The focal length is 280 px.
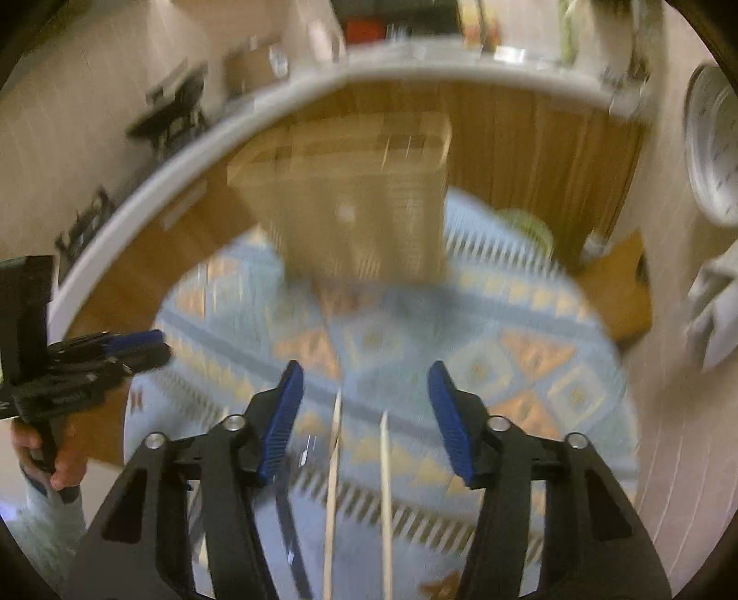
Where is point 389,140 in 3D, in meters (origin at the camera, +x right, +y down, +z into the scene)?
(0.019, -0.140, 0.219)

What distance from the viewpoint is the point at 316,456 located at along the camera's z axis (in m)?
0.217

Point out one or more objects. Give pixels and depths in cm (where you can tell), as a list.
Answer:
- mat (508, 369): 22.8 cm
- dark thin utensil (291, 544)

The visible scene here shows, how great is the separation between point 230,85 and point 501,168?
118.3 centimetres

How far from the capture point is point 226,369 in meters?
0.280

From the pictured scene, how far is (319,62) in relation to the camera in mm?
908

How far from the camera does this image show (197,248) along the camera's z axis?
0.612m

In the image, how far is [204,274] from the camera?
14.72 inches

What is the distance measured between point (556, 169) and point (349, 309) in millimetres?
919

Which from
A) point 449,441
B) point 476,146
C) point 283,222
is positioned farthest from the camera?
point 476,146

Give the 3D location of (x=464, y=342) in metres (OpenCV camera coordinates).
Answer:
(0.090, 0.038, 0.251)

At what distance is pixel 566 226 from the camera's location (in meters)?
0.883

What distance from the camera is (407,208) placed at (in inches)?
8.21

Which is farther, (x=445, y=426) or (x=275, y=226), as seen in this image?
(x=275, y=226)

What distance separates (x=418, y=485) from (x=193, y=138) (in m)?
0.919

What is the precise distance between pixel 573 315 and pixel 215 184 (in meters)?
0.750

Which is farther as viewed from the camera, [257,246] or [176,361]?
[257,246]

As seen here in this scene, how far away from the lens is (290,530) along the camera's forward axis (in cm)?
17.9
